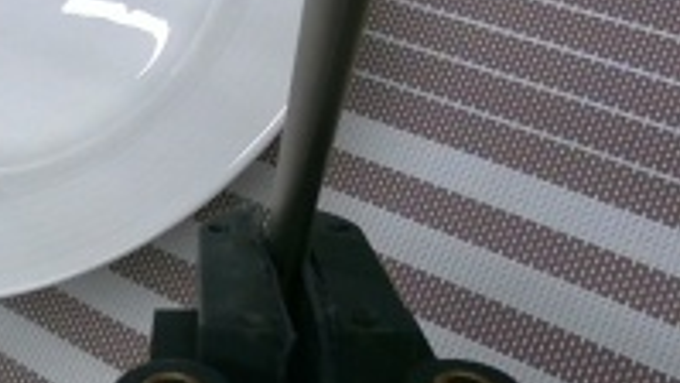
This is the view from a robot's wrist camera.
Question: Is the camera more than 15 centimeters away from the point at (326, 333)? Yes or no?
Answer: No.

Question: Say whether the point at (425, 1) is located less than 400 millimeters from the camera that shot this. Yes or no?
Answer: Yes.

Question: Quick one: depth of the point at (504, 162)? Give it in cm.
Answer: 20.3

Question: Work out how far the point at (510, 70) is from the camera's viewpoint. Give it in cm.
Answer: 21.2

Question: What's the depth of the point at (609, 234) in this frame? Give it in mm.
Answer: 195

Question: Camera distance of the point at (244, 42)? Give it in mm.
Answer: 187

